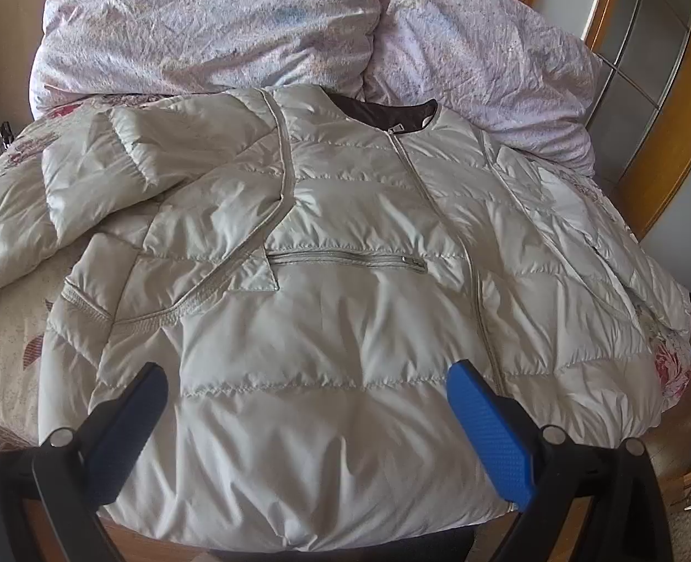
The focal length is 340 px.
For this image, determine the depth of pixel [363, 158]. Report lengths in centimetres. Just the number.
35.8

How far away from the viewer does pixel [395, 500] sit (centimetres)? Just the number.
13.9

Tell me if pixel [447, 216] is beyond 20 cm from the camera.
yes

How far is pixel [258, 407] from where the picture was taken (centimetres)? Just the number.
16.1

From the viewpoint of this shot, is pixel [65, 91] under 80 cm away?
yes

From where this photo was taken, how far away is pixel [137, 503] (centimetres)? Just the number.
11.9

